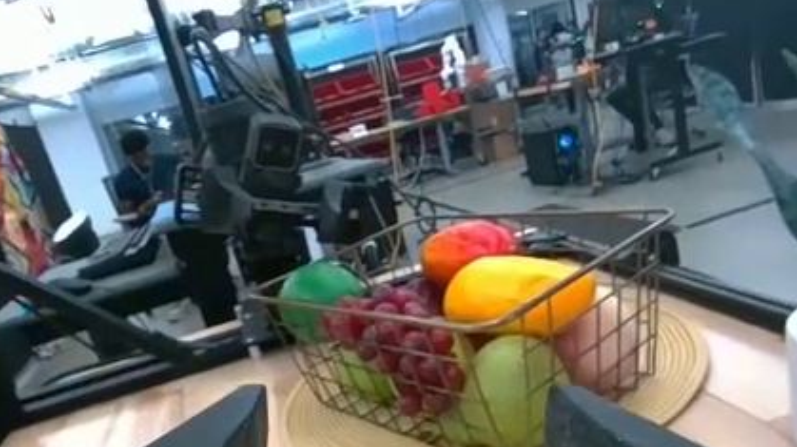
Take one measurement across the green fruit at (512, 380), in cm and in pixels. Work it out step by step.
Actual span ≈ 8.1 cm
Edges: (487, 445), (530, 339)
Span in pixels = √((530 - 487)² + (445 - 339)²) = 114 px
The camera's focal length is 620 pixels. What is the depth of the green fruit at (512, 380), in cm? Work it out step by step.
Distance from the camera = focal length × actual span / span in pixels = 620 × 8.1 / 114 = 44.1 cm
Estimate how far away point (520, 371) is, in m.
0.420
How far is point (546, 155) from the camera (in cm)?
489.4
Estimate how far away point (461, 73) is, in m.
5.038
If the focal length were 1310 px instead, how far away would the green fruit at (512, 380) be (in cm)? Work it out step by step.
Distance from the camera = focal length × actual span / span in pixels = 1310 × 8.1 / 114 = 93.1 cm
